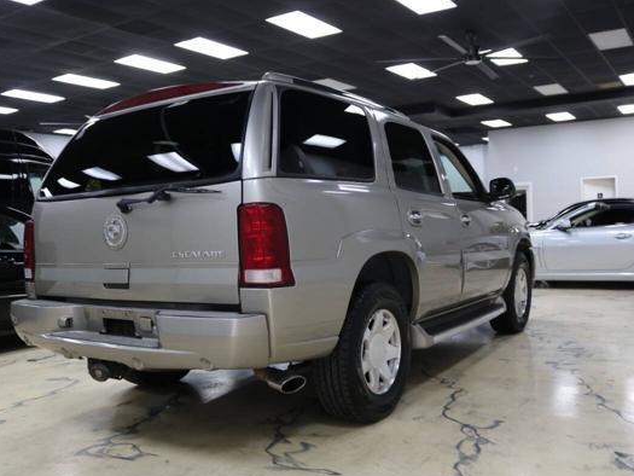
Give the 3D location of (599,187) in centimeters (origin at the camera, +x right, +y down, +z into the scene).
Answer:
(839, -149, 1657)

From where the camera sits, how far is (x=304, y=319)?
222cm

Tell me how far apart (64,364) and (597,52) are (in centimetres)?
1074

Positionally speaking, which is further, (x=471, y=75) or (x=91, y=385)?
(x=471, y=75)

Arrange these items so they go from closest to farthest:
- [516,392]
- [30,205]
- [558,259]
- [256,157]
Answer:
[256,157] → [516,392] → [30,205] → [558,259]

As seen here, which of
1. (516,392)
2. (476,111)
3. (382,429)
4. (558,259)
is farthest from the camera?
(476,111)

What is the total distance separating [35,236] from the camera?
2.80 m

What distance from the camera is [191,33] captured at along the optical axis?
9233mm

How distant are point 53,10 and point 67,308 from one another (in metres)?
7.12

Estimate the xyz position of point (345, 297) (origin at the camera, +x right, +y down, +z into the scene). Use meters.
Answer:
(0.13, 0.26, 2.43)

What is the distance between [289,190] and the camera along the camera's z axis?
2.23 meters

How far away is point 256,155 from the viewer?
219cm

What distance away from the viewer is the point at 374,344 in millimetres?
2714

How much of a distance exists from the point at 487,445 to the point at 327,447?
27.1 inches

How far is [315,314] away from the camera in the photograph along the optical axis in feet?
7.45

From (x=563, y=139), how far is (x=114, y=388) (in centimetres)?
1648

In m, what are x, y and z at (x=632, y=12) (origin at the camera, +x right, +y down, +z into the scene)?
(4.87, -3.48, 8.60)

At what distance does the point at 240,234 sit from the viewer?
2.11 meters

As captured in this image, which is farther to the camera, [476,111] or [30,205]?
[476,111]

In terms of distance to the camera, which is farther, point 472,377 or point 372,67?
point 372,67

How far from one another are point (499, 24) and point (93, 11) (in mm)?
6237

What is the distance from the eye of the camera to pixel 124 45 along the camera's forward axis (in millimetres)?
9806

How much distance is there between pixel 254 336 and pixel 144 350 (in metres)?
0.49
